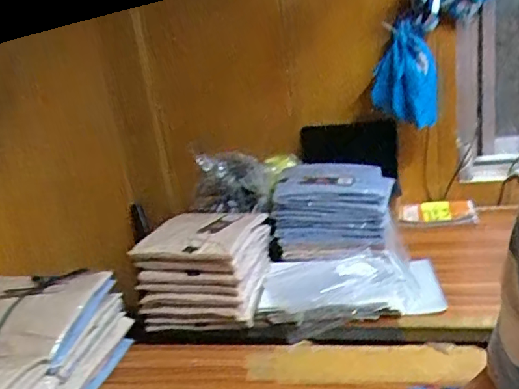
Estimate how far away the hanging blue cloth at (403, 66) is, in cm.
135.3
